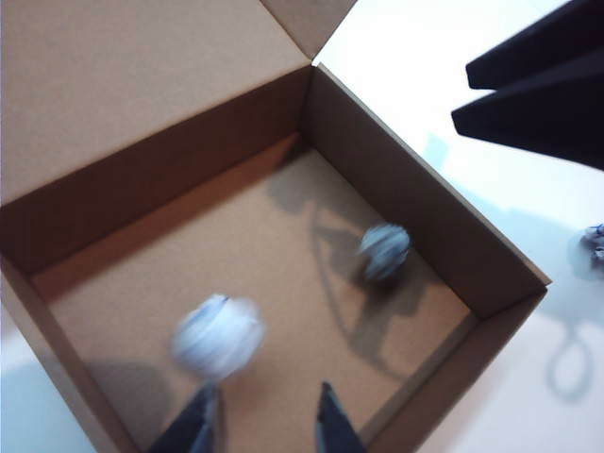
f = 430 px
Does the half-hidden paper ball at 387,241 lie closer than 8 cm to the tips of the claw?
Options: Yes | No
No
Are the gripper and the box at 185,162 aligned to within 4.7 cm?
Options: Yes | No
No
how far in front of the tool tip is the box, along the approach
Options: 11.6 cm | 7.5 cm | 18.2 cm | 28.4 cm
18.2 cm
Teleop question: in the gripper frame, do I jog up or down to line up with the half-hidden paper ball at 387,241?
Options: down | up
down
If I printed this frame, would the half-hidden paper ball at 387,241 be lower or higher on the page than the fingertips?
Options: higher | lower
higher
